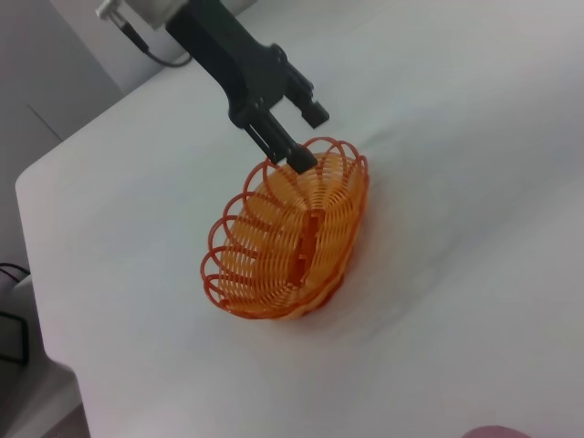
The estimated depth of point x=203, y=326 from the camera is forty-seven centimetres.
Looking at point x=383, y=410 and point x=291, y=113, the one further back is point x=291, y=113.
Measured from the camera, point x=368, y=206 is forty-seven centimetres away.
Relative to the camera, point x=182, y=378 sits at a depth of forty-four centimetres.
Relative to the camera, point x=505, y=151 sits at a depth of forty-four centimetres.
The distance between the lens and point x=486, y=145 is forty-five centimetres.
